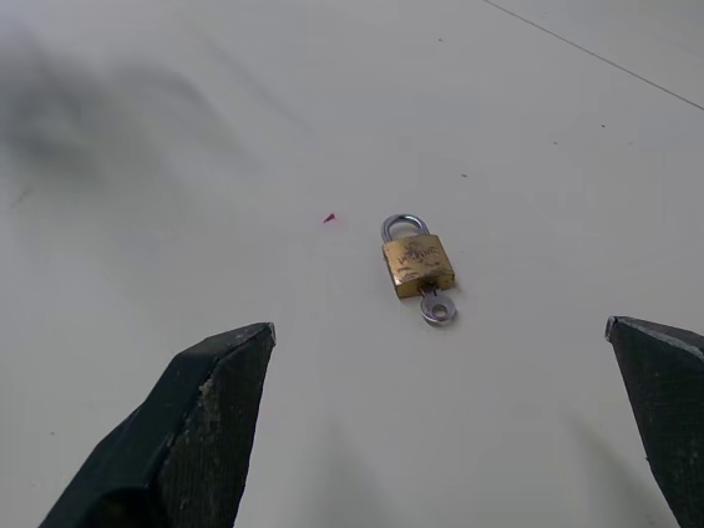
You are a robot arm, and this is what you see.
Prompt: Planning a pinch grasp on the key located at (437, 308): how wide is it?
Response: Something like 13 mm.

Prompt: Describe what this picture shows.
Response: A small brass-colored padlock with a key in it lies on a white surface, with two dark gripper fingers reaching in from the lower edges.

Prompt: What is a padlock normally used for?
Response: It is used to keep things like doors, lockers or boxes locked shut.

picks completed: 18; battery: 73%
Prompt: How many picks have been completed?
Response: 18 picks

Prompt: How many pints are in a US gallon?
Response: There are 8 pints in a US gallon.

